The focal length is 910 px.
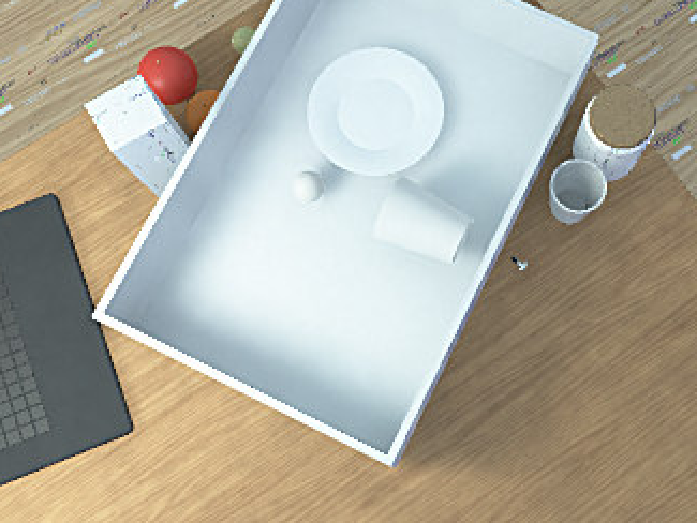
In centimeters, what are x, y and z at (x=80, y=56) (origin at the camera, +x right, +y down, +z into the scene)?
(-58.1, -44.7, 205.8)

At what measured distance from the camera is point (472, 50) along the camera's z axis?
50.43 inches

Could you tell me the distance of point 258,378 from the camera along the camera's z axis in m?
1.205

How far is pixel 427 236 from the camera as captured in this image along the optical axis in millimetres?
1147

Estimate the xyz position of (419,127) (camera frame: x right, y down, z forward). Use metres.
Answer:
(0.098, -0.185, 1.253)

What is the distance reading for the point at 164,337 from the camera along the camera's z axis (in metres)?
1.231

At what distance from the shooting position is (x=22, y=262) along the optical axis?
1.264m

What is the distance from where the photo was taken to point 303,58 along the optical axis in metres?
1.303

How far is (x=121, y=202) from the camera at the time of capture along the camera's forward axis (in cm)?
128.3

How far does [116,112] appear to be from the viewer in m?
1.098

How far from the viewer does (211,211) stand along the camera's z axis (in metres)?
1.264

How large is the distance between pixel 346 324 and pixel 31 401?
415mm

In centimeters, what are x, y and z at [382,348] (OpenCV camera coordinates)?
(4.6, 11.4, 119.7)
